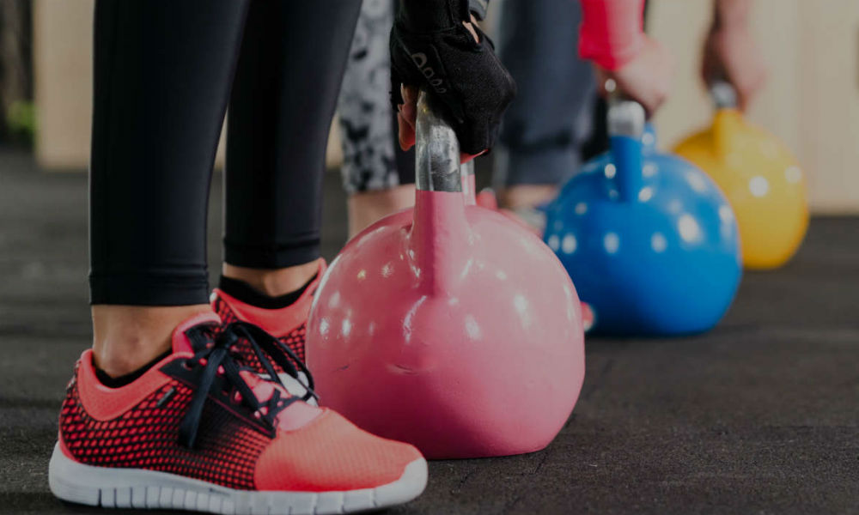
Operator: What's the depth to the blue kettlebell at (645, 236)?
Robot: 1.82 metres
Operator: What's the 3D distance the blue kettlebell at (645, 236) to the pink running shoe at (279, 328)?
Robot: 0.54 metres
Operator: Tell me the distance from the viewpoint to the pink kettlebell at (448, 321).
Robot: 1.26 metres
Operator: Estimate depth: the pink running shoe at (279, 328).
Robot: 1.42 metres
